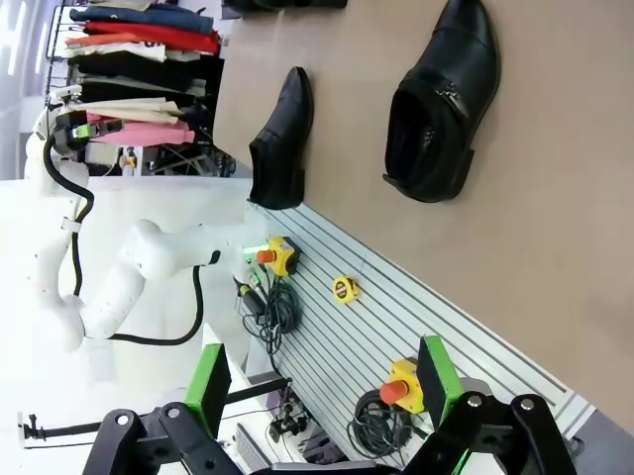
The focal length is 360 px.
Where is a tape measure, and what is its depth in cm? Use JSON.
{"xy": [344, 286], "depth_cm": 78.5}
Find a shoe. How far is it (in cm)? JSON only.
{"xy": [441, 101], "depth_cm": 33.7}
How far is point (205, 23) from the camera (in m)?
1.524
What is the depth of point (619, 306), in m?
0.264
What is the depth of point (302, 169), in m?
0.662
